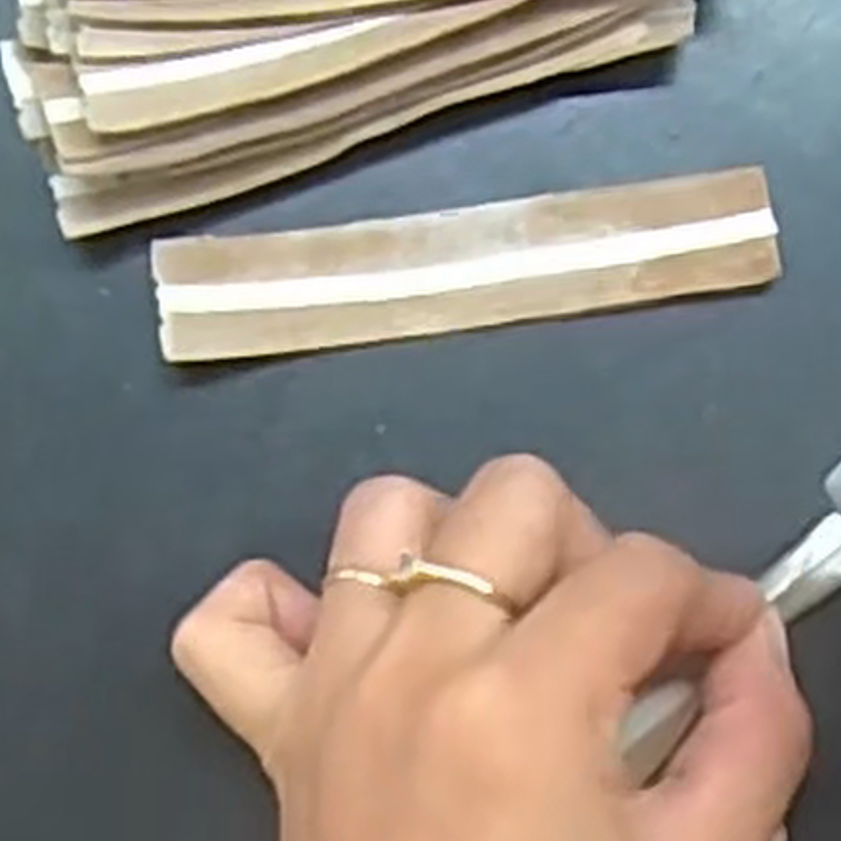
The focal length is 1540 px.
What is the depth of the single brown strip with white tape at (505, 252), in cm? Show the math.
Edges: (157, 307), (779, 229)
True size ≈ 12.4 cm
Apparent size = √((779 - 157)² + (307 - 229)²) = 627 px
Depth = focal length · true size / apparent size = 1540 · 12.4 / 627 = 30.5 cm
